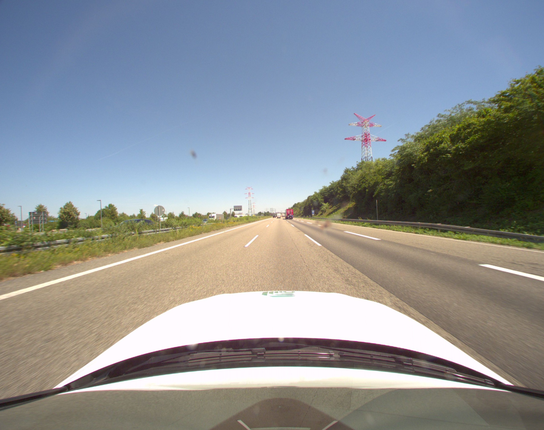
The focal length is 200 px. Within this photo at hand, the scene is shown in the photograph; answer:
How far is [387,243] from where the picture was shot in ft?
32.8

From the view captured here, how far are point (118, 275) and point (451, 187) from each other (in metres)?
24.1

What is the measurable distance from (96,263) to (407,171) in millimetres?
27195

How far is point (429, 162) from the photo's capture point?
63.7 ft

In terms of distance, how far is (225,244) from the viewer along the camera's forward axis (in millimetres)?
11087

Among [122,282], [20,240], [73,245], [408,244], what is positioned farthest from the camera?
[408,244]

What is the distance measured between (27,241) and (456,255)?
14.3m

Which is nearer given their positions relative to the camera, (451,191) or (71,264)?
(71,264)

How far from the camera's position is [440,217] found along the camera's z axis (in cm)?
1776

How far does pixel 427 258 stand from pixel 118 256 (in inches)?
443

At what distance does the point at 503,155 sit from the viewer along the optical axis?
44.6 ft

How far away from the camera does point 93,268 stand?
6223 millimetres

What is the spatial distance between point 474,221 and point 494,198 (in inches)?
73.8

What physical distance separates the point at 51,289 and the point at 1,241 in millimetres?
4004

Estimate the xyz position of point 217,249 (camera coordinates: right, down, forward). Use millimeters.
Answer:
(-2701, 1628, 9457)

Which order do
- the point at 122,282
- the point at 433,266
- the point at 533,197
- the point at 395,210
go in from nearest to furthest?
1. the point at 122,282
2. the point at 433,266
3. the point at 533,197
4. the point at 395,210

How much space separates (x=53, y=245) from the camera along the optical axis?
24.3 feet

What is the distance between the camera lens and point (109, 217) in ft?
193

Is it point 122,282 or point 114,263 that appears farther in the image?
point 114,263

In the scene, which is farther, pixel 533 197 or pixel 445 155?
pixel 445 155

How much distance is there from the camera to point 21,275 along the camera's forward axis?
5.53 m

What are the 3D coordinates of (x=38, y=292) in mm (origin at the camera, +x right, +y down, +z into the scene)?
(-4972, 1629, 4263)

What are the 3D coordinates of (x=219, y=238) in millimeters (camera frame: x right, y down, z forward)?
(-3830, 1681, 13949)
